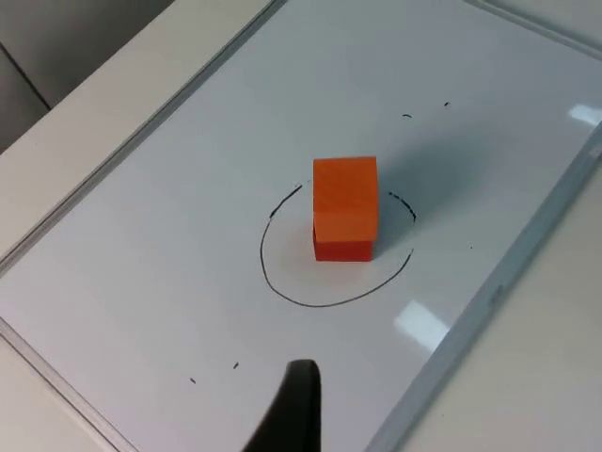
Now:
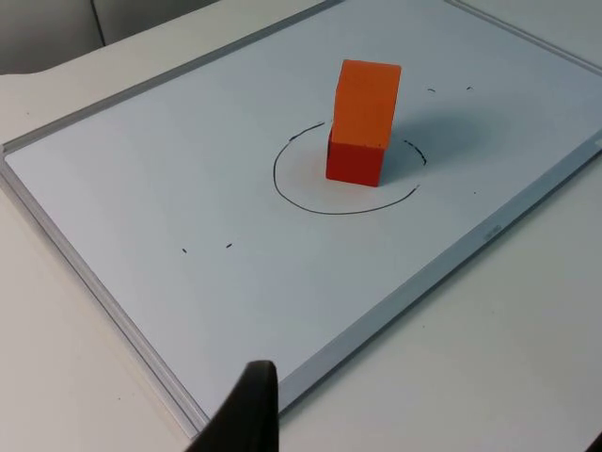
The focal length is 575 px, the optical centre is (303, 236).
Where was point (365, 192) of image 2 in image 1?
[359, 270]
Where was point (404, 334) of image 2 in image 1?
[425, 438]
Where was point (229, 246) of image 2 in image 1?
[236, 365]
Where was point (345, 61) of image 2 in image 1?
[315, 159]
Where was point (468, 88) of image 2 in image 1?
[446, 105]
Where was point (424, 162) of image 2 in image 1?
[414, 217]
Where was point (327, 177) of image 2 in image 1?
[318, 259]
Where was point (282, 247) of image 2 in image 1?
[288, 357]
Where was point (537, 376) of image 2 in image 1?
out of view
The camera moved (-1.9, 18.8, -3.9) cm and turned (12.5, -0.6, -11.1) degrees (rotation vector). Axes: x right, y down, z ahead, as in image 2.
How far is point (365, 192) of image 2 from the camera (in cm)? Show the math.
Same point in image 1: (359, 270)
Lens distortion: small
Without the rotation = (359, 270) rotated by (-12.5, 0.6, 11.1) degrees = (347, 410)
Disparity in y = 410 − 192 = 218 px
Pixels from centre = 410 − 236 = 174 px
Depth = (focal length × move down − pixels from centre × move ahead) ÷ disparity = (575 × 18.8 − 174 × (-3.9)) ÷ 218 = (10810 − (-678.6)) ÷ 218 = 11488.6 ÷ 218 = 52.7 cm
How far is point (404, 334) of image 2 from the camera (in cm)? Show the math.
Same point in image 1: (425, 438)
Lens distortion: small
Without the rotation = (425, 438) rotated by (-12.5, 0.6, 11.1) degrees = (387, 617)
Disparity in y = 617 − 334 = 283 px
Pixels from centre = 617 − 236 = 381 px
Depth = (focal length × move down − pixels from centre × move ahead) ÷ disparity = (575 × 18.8 − 381 × (-3.9)) ÷ 283 = (10810 − (-1485.9)) ÷ 283 = 12295.9 ÷ 283 = 43.4 cm
